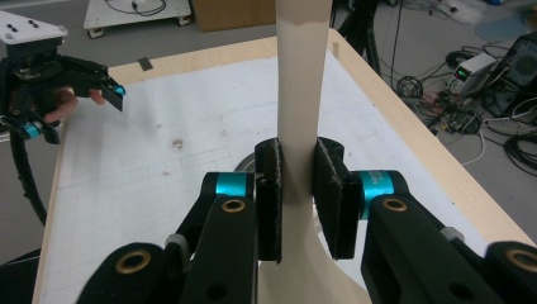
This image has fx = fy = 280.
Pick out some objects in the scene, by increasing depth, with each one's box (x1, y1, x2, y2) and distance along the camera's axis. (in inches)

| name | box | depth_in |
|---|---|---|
| black electronic device | [481, 32, 537, 117] | 51.5 |
| black tripod | [338, 0, 380, 75] | 53.1 |

